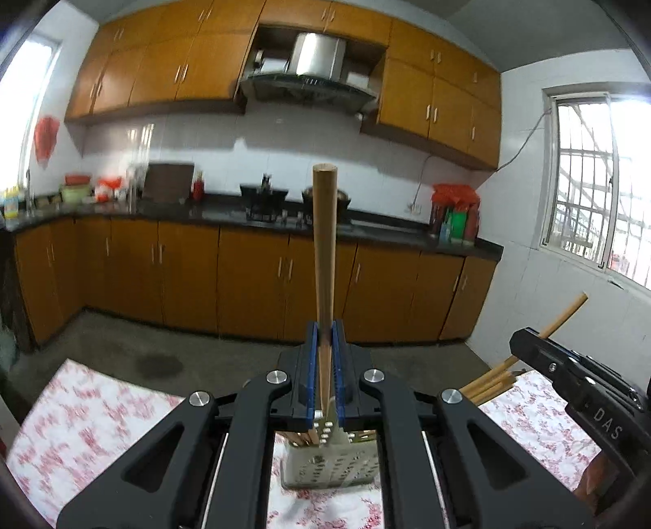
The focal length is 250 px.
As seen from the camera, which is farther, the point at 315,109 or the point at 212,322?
the point at 315,109

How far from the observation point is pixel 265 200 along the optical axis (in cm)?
141.7

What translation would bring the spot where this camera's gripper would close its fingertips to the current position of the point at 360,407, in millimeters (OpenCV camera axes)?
(11, 9, -64)

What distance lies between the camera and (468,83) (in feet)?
4.416

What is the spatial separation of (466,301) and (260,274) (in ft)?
4.820

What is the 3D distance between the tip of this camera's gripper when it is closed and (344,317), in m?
1.434

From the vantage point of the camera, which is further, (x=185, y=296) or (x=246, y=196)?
(x=246, y=196)

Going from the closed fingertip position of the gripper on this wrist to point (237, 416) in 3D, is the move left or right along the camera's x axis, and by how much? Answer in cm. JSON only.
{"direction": "left", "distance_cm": 2.5}

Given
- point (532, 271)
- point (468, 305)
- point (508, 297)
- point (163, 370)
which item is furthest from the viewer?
point (468, 305)

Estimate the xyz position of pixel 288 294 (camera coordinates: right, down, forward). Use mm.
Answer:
(-207, 172, 1416)

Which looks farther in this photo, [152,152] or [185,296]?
[152,152]

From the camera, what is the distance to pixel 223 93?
46.18 inches

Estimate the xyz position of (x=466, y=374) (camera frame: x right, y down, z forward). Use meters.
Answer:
(0.989, 0.771, 1.422)

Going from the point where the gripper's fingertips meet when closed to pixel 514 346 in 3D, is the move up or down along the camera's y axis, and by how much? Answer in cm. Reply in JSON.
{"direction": "down", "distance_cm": 1.9}

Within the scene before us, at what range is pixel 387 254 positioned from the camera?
1446 millimetres

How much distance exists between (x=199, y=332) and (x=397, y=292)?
1.301 meters

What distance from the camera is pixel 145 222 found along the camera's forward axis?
114.4 centimetres

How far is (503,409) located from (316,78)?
1.664 meters

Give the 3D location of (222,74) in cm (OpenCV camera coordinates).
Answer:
(-63.2, -117.0, 112.5)

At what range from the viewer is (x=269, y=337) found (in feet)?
4.877

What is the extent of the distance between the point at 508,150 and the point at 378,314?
5.510 ft

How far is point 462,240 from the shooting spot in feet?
6.104

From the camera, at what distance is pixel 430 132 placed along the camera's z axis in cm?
144.8

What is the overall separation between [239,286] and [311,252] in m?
0.443

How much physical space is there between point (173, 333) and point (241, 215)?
88.6cm

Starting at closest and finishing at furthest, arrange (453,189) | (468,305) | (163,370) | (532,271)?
(163,370), (532,271), (468,305), (453,189)

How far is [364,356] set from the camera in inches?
3.62
